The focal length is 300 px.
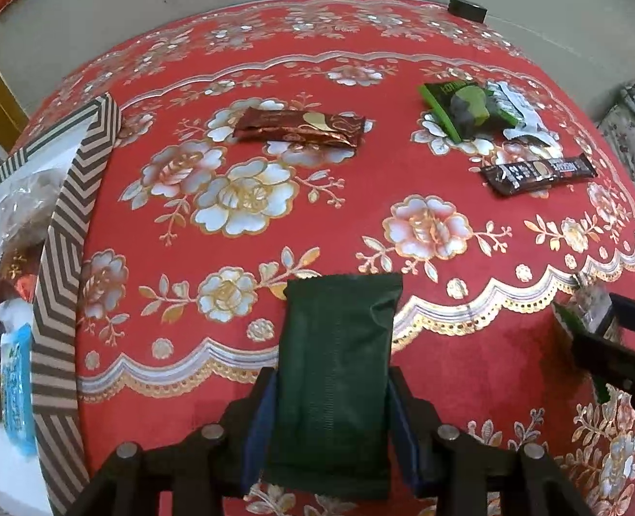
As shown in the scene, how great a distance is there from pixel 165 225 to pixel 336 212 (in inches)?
3.91

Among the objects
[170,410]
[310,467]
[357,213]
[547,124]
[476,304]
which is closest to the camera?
[310,467]

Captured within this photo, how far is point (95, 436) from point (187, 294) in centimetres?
9.8

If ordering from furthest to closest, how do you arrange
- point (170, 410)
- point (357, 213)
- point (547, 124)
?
point (547, 124), point (357, 213), point (170, 410)

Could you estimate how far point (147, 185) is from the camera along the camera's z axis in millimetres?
174

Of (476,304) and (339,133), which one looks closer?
(476,304)

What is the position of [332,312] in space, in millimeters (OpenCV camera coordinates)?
(6, 21, 115)

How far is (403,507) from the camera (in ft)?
0.306

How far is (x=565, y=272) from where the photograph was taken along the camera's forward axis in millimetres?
144

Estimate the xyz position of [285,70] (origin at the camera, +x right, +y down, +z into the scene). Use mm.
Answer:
(-31, -174, 234)

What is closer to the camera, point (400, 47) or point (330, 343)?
point (330, 343)

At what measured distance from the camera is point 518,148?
0.191 meters

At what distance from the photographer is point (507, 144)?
19.2 cm

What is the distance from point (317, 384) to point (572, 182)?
26.0 cm

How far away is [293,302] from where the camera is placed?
124 millimetres

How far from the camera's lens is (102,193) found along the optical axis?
0.175m

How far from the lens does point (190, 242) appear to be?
153 millimetres

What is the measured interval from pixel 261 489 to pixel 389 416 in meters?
0.067

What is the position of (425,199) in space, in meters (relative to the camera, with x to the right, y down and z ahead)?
(0.062, -0.035, 0.164)

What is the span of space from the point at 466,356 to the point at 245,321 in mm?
107

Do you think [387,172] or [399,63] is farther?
[399,63]

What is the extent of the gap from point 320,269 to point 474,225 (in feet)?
0.311

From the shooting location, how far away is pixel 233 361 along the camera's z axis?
12.5cm
